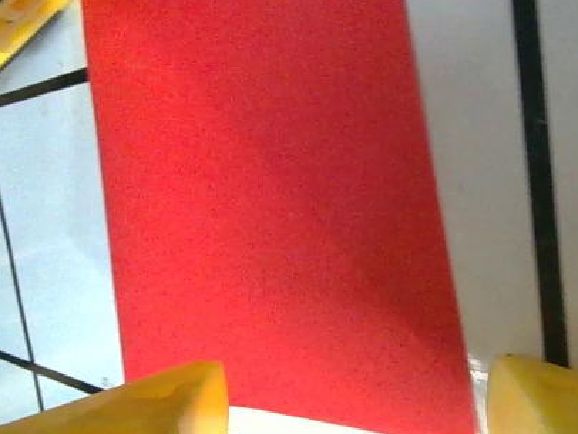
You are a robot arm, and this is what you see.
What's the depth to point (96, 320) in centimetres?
Looks like 18.6cm.
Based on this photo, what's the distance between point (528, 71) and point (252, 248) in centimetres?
Best guess: 7.1cm.
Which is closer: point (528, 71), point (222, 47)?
Point (528, 71) is nearer.
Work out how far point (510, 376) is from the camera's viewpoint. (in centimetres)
Approximately 8.0cm.
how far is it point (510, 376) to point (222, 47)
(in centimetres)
Roughly 8.6cm in a straight line.
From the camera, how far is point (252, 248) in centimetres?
Maybe 12.8cm.
